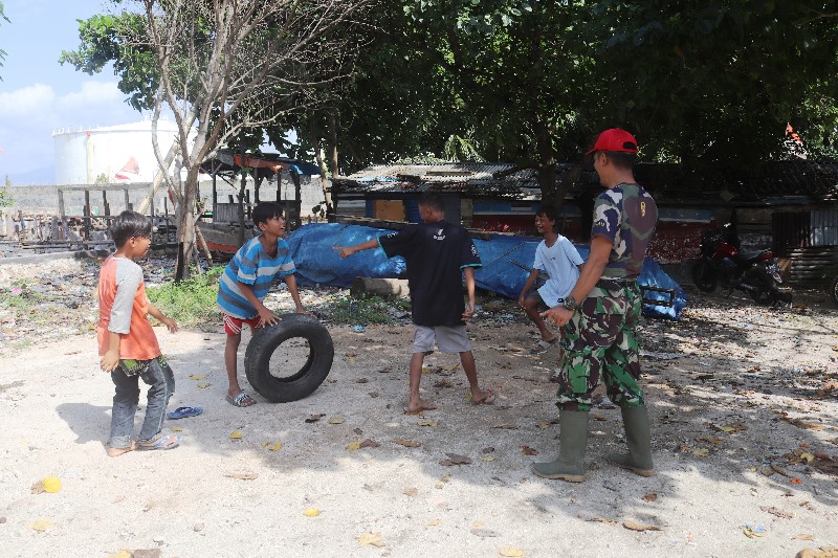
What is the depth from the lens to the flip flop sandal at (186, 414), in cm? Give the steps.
Edge pixels: (167, 416), (202, 409)
Physical size parallel to the image plane ~ 28.0 cm
Size in the image = sqrt((202 - 167)**2 + (416 - 409)**2) = 36 px
Focal length ~ 690 px
Distance = focal length * physical size / size in the image = 690 * 28.0 / 36 = 536.7 cm
